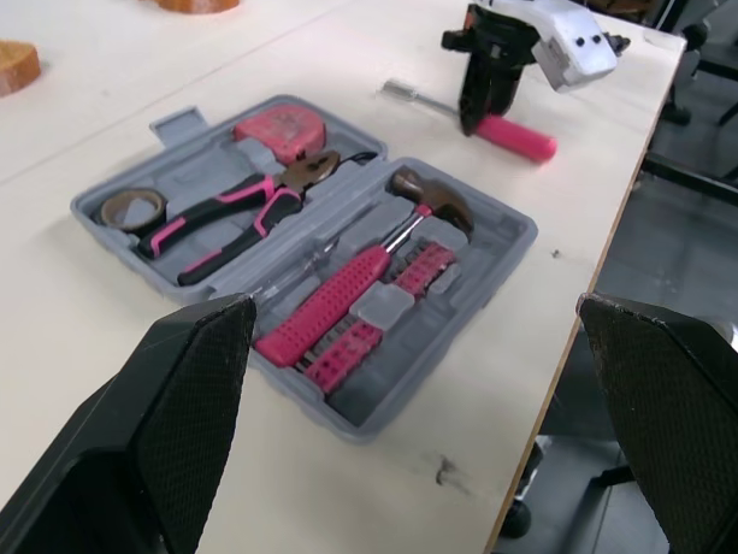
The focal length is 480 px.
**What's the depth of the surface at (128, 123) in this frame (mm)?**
Approx. 389 millimetres

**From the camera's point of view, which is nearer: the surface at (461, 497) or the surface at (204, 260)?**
The surface at (461, 497)

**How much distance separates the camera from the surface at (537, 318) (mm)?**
Approx. 296 millimetres

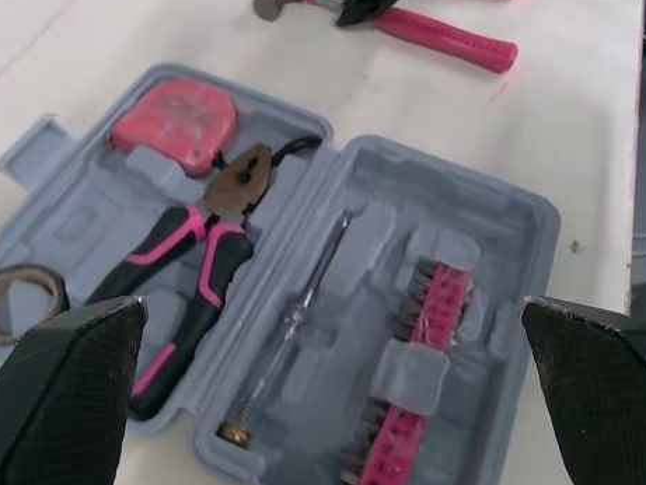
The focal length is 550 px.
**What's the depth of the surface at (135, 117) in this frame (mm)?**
Approx. 300 millimetres

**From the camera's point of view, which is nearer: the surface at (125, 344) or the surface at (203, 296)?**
The surface at (125, 344)

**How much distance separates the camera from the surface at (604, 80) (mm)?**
Approx. 397 millimetres

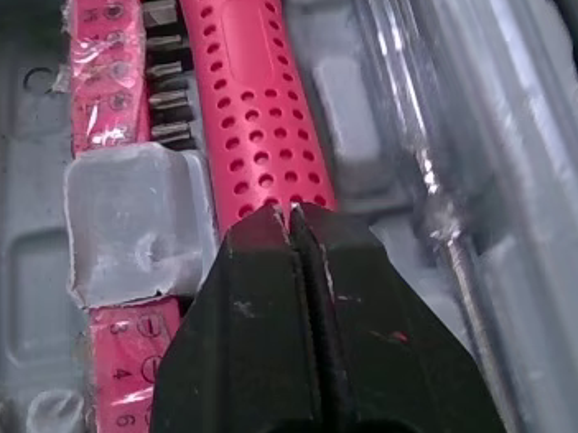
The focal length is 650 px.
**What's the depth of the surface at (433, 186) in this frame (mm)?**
Approx. 118 millimetres

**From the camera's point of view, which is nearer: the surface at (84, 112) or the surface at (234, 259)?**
The surface at (234, 259)

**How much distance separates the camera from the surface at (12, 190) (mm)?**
Approx. 130 millimetres

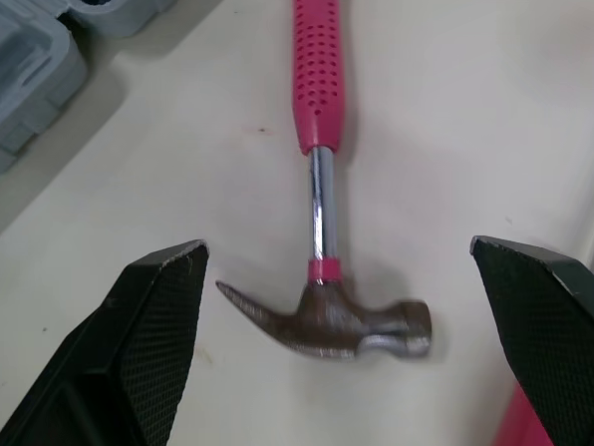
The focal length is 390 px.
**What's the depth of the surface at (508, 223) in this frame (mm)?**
Approx. 142 millimetres

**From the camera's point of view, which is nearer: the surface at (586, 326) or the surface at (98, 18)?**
The surface at (586, 326)

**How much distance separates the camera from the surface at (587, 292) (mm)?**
Approx. 65 millimetres

